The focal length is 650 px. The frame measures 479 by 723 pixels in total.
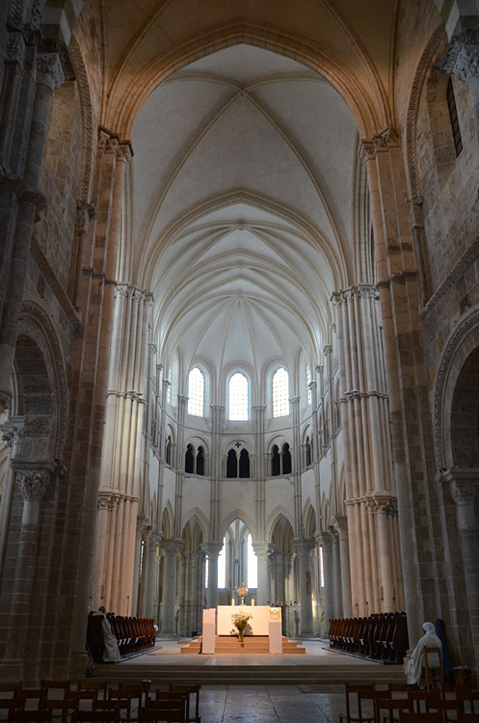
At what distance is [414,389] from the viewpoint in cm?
1422

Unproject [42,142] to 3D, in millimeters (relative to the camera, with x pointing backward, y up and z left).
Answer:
(-10156, 3421, 3068)

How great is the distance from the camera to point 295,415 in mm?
37844

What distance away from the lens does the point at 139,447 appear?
24734 millimetres

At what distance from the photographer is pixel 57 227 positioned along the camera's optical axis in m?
13.6

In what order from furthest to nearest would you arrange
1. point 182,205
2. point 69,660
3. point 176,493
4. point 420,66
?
point 176,493 > point 182,205 > point 420,66 > point 69,660

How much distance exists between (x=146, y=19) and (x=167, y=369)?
823 inches

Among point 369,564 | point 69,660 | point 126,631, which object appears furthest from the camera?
point 369,564

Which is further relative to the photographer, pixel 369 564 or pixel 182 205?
pixel 182 205

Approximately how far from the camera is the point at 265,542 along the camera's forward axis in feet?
121

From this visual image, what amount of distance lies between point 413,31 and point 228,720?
15495 mm

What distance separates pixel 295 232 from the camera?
28.9 m

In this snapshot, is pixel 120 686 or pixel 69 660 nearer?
pixel 120 686

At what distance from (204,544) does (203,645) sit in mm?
17386

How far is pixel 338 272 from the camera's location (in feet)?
85.7

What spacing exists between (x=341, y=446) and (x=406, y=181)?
1448 centimetres

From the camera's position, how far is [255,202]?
91.5 ft

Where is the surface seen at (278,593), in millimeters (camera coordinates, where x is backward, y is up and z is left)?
(-38188, -13598, -2262)

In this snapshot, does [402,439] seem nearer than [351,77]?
Yes

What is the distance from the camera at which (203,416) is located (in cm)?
3962

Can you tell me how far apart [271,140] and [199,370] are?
1808cm

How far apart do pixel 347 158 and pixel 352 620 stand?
15726 mm

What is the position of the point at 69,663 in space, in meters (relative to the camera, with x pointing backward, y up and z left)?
(-12.62, -5.86, 3.29)
